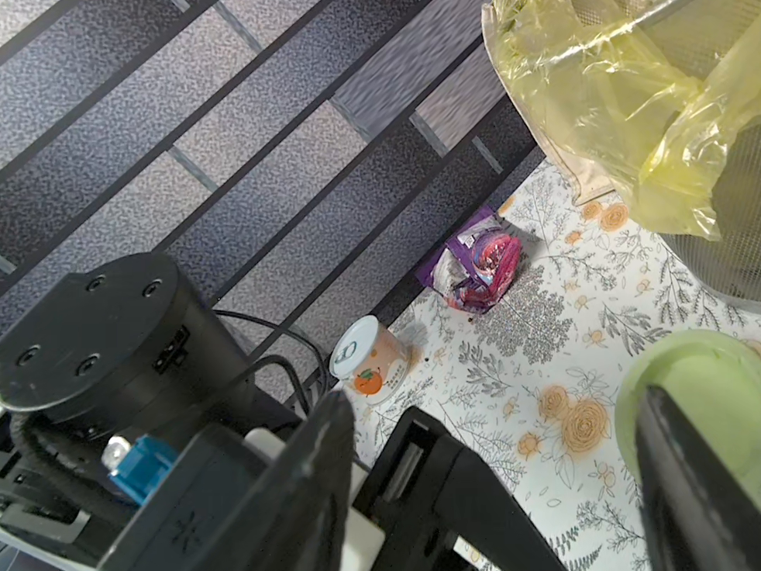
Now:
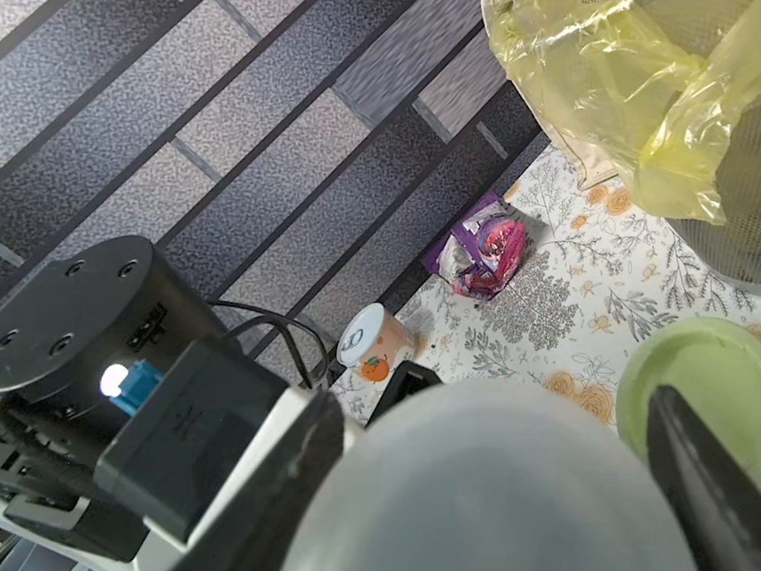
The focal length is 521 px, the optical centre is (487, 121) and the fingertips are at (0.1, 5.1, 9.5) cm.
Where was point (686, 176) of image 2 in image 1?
[683, 193]
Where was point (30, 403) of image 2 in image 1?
[54, 423]
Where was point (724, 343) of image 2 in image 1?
[719, 355]
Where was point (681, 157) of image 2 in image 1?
[679, 175]
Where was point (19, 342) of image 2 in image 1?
[41, 358]
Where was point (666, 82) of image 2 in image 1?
[666, 102]
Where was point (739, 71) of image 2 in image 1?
[735, 94]
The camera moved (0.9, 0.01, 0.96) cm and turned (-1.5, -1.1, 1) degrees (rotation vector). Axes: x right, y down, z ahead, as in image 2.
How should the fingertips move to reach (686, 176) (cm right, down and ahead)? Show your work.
Match in image 1: (683, 193)
Lens distortion: small
Corrected for the turn = (683, 193) rotated by (1.5, 1.1, -1) degrees = (695, 176)
Shift in x = 695 - 686 = 9 px, too small to triangulate
Depth ≈ 28.0 cm
Right of the camera ≈ 10.7 cm
Down from the camera ≈ 2.8 cm
Offset = (right, down, depth) - fingertips = (10.7, 2.8, 28.0) - (0.1, 5.1, 9.5) = (10.6, -2.3, 18.5) cm
Would the fingertips close on that exact spot? no
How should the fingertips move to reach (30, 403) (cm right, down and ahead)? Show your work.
Match in image 1: (54, 423)
Lens distortion: small
Corrected for the turn = (54, 423) rotated by (1.5, 1.1, -1) degrees = (82, 408)
Shift in x = 82 - 30 = 52 px
Pixels from centre = 82 - 487 = -405 px
Depth = (focal length × move right - pixels from centre × move ahead) / shift = (521 × 0.9 - (-405) × 0.96) / 52 = (468.9 - (-388.8)) / 52 = 857.7 / 52 = 16.5 cm
Right of the camera ≈ -14.5 cm
Down from the camera ≈ 8.4 cm
Offset = (right, down, depth) - fingertips = (-14.5, 8.4, 16.5) - (0.1, 5.1, 9.5) = (-14.6, 3.3, 7.0) cm
Would the fingertips close on that exact spot? no
